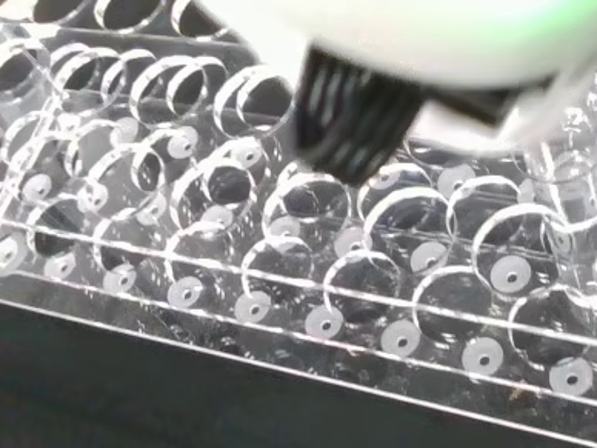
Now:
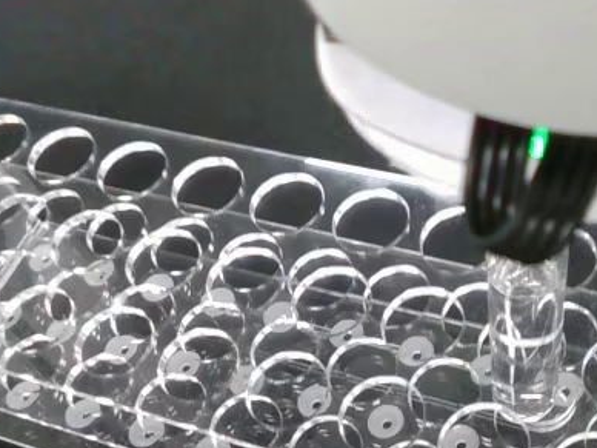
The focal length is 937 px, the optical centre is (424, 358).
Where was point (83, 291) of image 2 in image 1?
[103, 148]
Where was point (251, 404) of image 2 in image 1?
[282, 246]
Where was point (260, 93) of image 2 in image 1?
out of view
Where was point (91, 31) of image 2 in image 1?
out of view
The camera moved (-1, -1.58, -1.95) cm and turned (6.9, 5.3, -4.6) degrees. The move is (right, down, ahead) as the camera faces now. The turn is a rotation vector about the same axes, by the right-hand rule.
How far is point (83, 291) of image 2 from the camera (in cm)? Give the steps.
Same point in image 1: (103, 148)
Lens distortion: small
Corrected for the turn = (103, 148) rotated by (-6.9, -5.3, 4.6) degrees = (25, 230)
Disparity in y = 230 - 291 = -61 px
Pixels from centre = 230 - 358 = -128 px
Depth = (focal length * move down - pixels from centre * move ahead) / disparity = (937 * (-1.58) - (-128) * (-1.95)) / (-61) = (-1480.46 - 249.6) / (-61) = -1730.06 / (-61) = 28.4 cm
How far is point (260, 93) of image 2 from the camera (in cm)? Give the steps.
Same point in image 1: out of view, so can't triangulate
Depth ~ 36.0 cm
